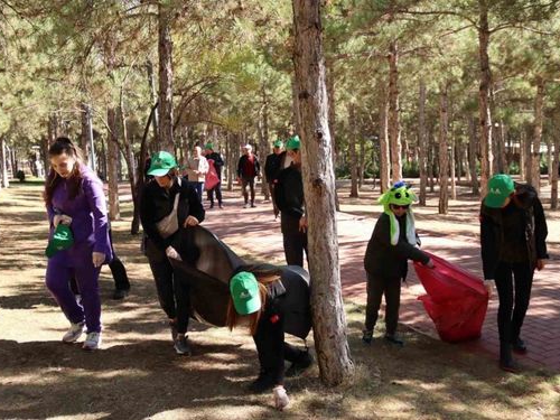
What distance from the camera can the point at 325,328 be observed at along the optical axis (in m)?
3.82

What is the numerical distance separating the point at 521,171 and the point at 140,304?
35002 millimetres

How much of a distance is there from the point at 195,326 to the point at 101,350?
0.93 metres

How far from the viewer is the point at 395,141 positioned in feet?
49.1

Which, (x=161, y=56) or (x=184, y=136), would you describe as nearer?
(x=161, y=56)

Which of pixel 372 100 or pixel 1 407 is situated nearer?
pixel 1 407

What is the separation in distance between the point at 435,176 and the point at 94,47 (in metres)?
48.5

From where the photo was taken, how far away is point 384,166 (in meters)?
16.9

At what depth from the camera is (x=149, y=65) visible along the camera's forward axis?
12.3 meters

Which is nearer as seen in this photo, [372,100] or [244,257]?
[244,257]

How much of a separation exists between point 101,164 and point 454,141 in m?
38.7

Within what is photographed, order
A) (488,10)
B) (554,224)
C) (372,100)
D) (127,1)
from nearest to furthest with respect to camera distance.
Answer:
(127,1)
(488,10)
(554,224)
(372,100)

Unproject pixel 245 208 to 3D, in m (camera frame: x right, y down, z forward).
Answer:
(-0.95, -0.03, 16.18)

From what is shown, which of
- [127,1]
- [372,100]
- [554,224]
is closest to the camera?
[127,1]

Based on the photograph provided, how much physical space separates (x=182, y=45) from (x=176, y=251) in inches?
280

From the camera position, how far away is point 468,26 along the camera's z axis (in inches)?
479

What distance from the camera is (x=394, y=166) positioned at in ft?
49.8

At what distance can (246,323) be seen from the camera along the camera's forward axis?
145 inches

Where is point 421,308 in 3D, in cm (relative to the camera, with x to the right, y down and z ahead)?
(142, 99, 588)

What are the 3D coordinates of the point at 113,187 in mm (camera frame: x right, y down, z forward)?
(-3819, -514, 13317)

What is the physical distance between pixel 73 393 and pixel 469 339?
10.1 ft

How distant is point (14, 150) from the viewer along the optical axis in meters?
61.0

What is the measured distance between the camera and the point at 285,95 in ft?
70.3
